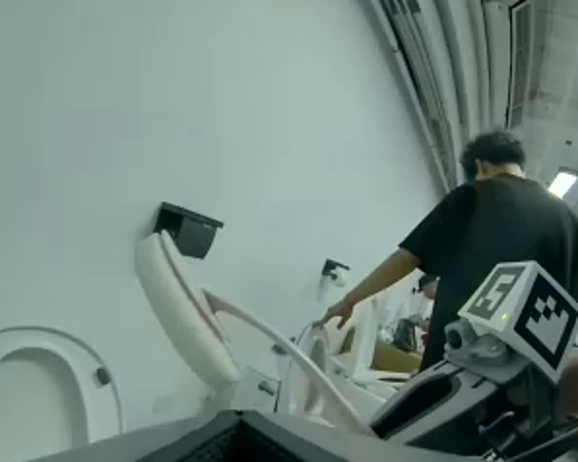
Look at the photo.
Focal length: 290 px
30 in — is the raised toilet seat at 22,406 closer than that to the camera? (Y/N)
Y.
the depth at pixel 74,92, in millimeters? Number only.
567
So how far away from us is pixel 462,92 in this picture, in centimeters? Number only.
200.4
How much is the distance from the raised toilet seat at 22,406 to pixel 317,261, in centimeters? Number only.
141.0
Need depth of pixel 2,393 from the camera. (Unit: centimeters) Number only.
30.9
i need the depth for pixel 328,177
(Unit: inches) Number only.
59.4
